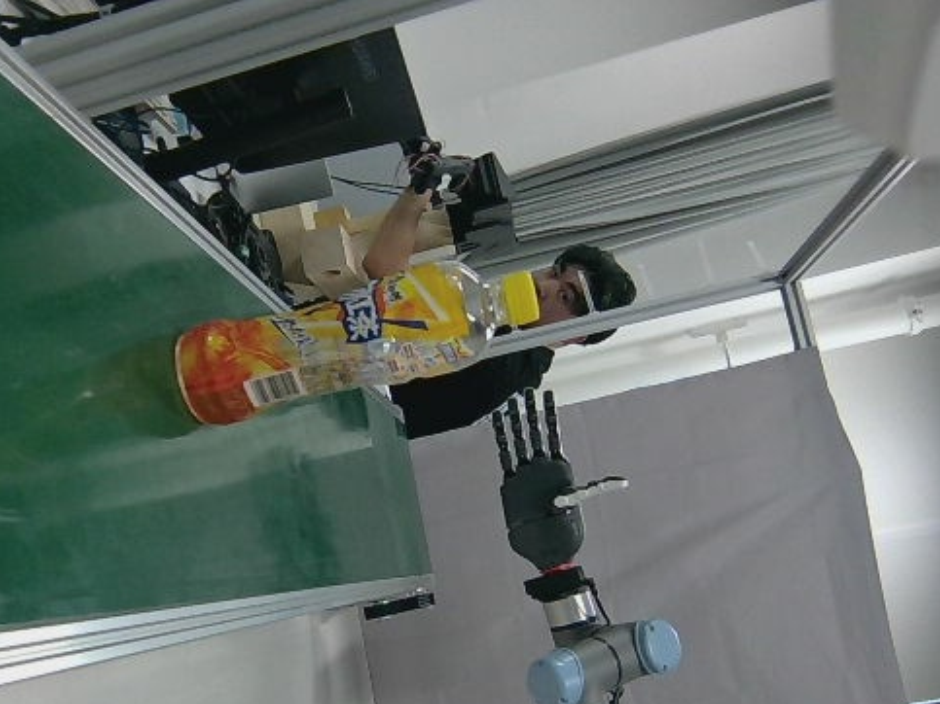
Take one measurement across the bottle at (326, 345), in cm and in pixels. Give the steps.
Real span ≈ 22.6 cm
Edge pixels: (180, 382), (535, 293)
Span in pixels = sqrt((535 - 180)^2 + (382 - 293)^2) = 366 px
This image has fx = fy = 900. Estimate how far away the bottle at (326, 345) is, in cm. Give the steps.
Distance from the camera = focal length * real span / span in pixels = 900 * 22.6 / 366 = 55.6 cm
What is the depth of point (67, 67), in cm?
61.2
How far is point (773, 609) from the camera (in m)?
1.59
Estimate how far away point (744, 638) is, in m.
1.59
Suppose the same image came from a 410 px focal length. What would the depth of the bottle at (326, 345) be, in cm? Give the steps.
Distance from the camera = focal length * real span / span in pixels = 410 * 22.6 / 366 = 25.3 cm
